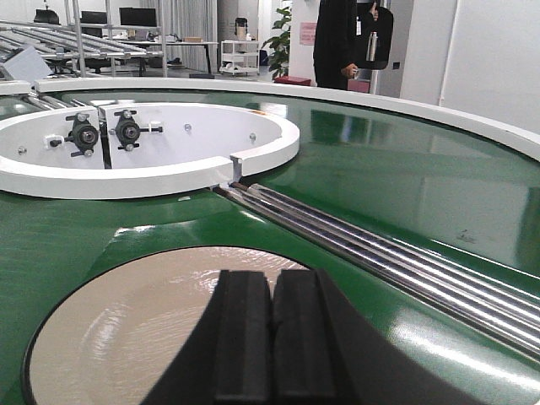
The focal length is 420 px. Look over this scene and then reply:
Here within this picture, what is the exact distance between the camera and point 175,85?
153.8cm

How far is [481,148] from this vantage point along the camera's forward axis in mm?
930

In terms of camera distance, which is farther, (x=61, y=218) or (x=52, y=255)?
(x=61, y=218)

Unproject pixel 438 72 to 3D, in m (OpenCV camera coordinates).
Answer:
(1.182, -0.798, 2.954)

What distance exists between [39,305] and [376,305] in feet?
1.010

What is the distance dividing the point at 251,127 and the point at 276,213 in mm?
492

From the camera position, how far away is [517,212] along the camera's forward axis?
606 millimetres

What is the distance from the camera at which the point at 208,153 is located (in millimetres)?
1102

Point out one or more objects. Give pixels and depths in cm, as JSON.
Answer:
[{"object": "disk", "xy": [127, 329], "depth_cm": 31.9}]

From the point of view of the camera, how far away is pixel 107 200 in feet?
1.952

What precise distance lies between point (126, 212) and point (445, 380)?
424 millimetres

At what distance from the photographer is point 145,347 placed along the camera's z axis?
30.9 cm

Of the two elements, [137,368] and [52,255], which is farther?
[52,255]

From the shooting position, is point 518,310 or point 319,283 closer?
point 319,283

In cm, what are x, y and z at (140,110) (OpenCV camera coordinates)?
(-33.0, -19.4, 106.1)

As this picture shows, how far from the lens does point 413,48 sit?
302.3 cm

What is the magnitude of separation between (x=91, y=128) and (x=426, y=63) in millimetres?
2627

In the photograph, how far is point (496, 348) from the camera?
1.125 feet
